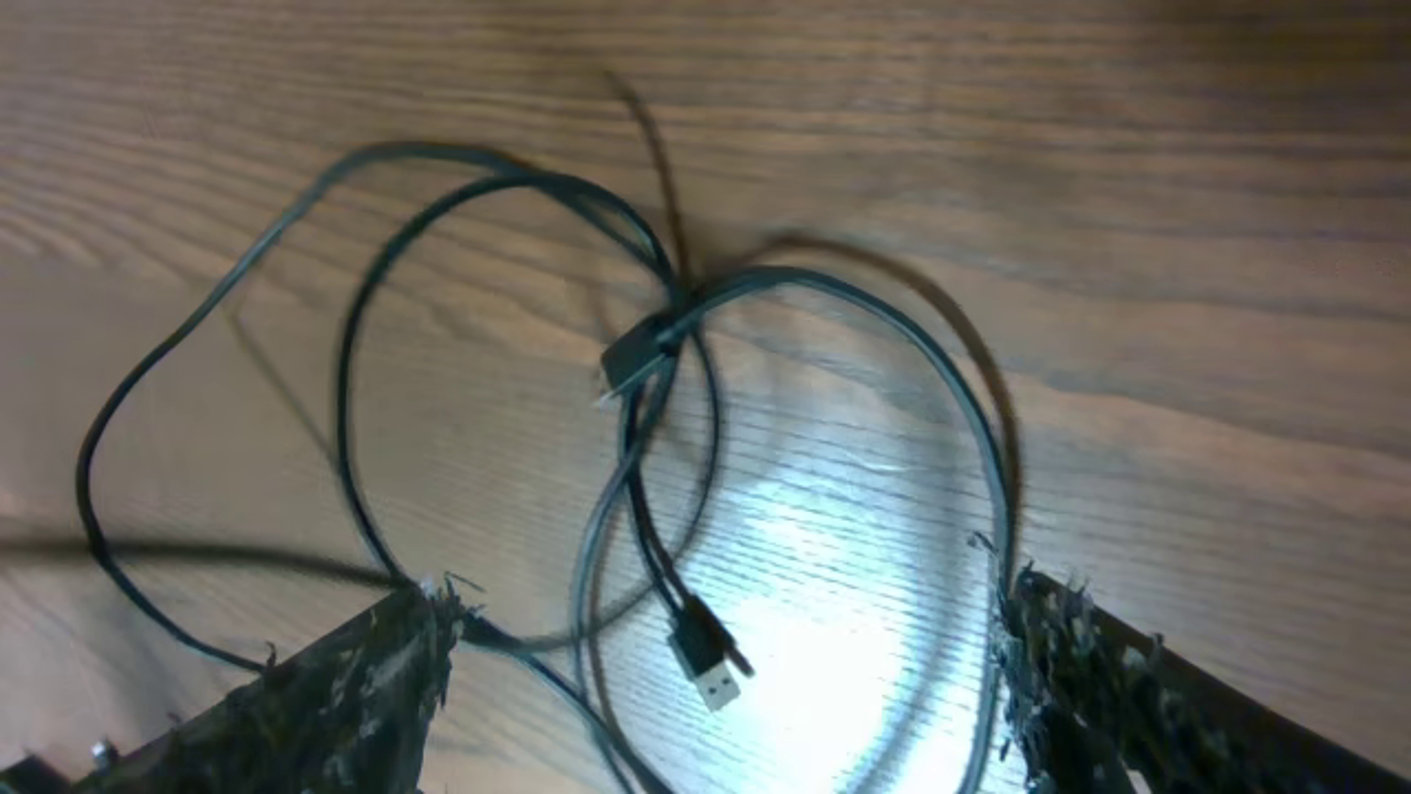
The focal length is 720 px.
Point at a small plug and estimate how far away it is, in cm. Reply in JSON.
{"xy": [702, 642], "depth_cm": 25.5}
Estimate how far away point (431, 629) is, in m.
0.089
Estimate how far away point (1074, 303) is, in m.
0.190
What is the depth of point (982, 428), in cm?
20.4
